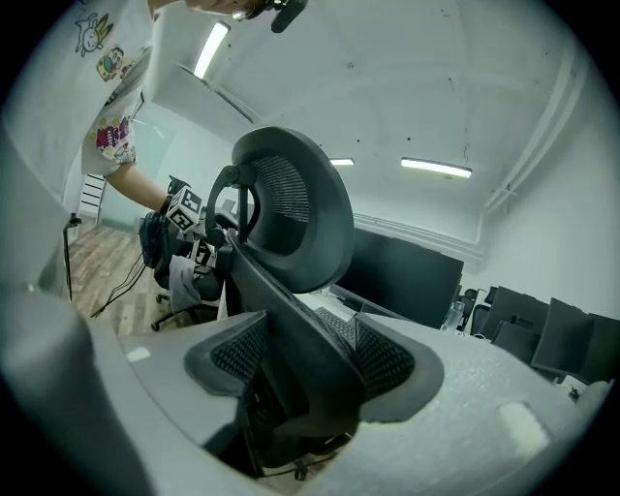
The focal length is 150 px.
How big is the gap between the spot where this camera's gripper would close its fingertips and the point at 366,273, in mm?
588

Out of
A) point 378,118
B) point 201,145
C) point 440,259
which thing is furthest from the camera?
point 201,145

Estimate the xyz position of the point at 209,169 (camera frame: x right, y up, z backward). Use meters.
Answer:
(-2.074, 1.546, -2.460)

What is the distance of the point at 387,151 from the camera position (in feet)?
7.744

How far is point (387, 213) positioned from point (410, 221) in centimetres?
52.9

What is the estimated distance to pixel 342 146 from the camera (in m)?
2.783

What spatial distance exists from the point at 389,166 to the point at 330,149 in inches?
53.62

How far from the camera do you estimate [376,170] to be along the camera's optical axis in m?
2.934

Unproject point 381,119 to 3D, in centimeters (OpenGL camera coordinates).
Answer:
(113.3, 200.8, -179.5)

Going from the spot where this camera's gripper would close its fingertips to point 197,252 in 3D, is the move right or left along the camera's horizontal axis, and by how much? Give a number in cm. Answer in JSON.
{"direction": "left", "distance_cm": 129.2}

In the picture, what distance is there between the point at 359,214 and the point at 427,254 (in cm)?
305.0

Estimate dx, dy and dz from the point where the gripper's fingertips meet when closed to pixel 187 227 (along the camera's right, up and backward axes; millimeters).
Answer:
(-296, 95, -190)

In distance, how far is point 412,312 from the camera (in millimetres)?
497

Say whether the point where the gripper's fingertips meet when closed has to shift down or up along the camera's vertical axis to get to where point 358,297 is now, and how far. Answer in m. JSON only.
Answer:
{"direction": "down", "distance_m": 0.188}

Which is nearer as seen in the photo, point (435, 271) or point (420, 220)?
point (435, 271)

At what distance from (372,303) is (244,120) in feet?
13.360

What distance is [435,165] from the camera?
155.6 centimetres

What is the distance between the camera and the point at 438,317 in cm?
43.7

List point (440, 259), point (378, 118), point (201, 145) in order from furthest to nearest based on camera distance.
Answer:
point (201, 145), point (378, 118), point (440, 259)

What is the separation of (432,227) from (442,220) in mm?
235

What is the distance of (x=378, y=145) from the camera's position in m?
2.348

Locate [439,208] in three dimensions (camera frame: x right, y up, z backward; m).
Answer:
(2.519, 0.697, -2.284)

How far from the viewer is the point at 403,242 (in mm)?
584

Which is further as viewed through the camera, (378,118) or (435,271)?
(378,118)

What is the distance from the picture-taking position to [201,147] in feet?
7.236

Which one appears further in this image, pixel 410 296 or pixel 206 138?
pixel 206 138

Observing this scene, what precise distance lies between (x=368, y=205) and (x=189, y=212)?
11.455 feet
